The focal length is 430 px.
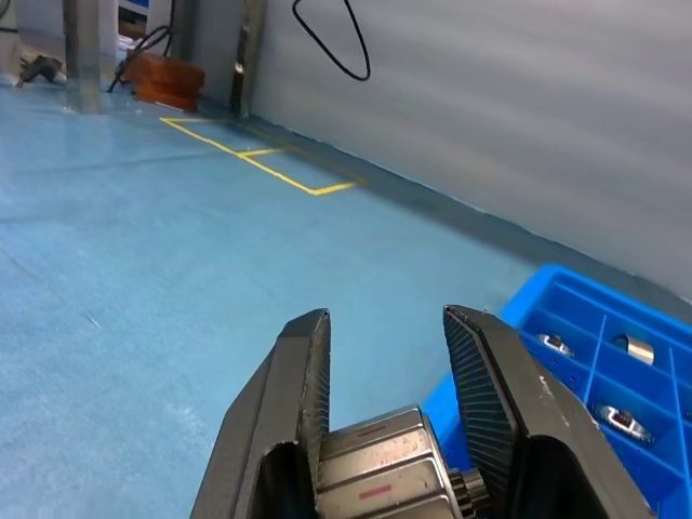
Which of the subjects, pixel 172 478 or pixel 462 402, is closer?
pixel 462 402

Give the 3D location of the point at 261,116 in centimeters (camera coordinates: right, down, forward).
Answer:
(-16.5, -28.2, 82.0)

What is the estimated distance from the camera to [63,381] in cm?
20.1

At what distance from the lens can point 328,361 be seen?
0.332ft

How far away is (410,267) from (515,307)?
0.14m

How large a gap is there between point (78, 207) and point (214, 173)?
0.575 ft

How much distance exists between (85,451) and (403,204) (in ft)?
1.61

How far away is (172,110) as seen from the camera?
682 mm

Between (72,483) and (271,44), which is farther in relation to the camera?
(271,44)

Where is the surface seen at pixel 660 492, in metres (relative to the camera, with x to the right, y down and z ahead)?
(0.148, 0.109, 0.200)

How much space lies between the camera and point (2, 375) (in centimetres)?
19.5

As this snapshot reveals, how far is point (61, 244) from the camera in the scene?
0.967ft

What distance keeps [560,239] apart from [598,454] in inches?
25.38

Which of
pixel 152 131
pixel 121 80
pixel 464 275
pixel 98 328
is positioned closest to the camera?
pixel 98 328

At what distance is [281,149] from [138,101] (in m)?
0.25

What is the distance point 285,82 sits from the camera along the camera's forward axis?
0.77 meters

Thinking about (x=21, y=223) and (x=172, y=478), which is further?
(x=21, y=223)

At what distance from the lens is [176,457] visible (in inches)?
7.19

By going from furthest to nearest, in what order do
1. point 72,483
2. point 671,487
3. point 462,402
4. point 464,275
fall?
point 464,275 > point 671,487 > point 72,483 > point 462,402

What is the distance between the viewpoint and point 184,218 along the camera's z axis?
37.7 centimetres

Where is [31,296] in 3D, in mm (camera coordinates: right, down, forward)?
(-182, 20, 244)

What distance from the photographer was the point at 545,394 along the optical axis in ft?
0.22

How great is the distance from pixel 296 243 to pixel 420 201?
11.58 inches
